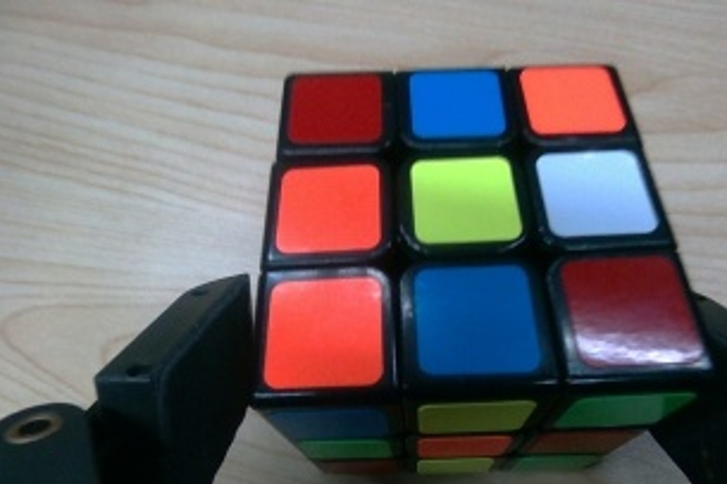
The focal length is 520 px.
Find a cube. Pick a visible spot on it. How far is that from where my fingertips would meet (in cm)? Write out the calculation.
Where the fingertips would meet: at (426, 316), depth ≈ 11.2 cm
Cube: at (465, 191), depth ≈ 6.7 cm
Ahead = object depth − fingertip depth = 6.7 − 11.2 = -4.5 cm
Right of the fingertips ≈ 0.2 cm
Down from the fingertips ≈ -1.9 cm
Distance = √(ahead² + right² + down²) = √((-4.5)² + 0.2² + (-1.9)²) = 4.9 cm
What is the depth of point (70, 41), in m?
0.186
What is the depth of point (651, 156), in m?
0.147
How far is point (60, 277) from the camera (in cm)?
13.8
